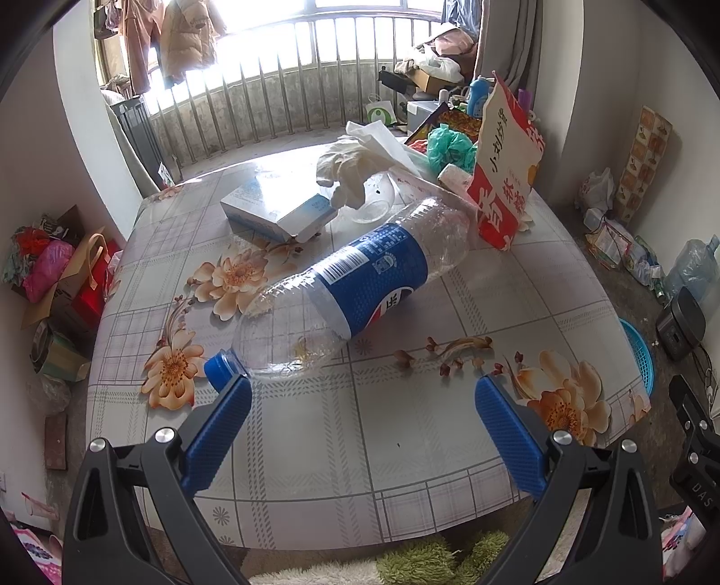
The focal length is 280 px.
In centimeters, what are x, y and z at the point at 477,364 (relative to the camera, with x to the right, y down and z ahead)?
(9.0, 4.8, 19.6)

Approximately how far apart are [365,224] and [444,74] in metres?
1.438

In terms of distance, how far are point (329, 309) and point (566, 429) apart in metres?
0.207

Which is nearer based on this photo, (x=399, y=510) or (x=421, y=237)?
(x=399, y=510)

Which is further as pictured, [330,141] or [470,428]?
[330,141]

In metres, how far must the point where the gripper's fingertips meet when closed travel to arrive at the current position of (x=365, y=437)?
0.068

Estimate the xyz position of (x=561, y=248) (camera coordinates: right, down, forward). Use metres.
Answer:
(0.250, -0.067, 0.271)

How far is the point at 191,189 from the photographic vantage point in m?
0.412

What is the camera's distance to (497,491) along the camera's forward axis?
13.4cm

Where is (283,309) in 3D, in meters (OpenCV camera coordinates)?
(-0.051, 0.005, 0.180)

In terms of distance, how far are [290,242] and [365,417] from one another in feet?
0.663

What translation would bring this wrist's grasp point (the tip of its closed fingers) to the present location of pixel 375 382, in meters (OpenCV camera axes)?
(0.012, 0.024, 0.066)

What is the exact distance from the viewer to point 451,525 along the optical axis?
0.409 feet

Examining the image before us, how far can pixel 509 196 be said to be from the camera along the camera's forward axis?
9.33 inches

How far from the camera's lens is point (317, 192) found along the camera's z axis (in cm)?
30.5

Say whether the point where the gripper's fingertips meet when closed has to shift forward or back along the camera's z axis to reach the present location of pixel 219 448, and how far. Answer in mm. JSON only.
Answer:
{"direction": "back", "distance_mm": 54}

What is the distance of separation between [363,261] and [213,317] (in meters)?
0.160

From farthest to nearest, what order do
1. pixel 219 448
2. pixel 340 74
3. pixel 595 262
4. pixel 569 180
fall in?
pixel 340 74 → pixel 569 180 → pixel 595 262 → pixel 219 448

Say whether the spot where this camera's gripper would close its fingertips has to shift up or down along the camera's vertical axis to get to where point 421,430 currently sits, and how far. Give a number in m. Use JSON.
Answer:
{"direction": "down", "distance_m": 0.051}

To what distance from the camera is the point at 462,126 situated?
0.399 m

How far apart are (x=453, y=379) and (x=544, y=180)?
1450 millimetres

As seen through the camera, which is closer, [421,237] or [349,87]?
[421,237]

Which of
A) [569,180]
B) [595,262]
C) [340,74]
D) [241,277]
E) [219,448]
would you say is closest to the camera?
[219,448]

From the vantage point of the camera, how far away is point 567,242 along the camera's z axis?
0.912ft

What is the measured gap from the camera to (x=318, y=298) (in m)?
0.179

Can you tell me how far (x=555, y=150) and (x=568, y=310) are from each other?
1297mm

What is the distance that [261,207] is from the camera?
29.9cm
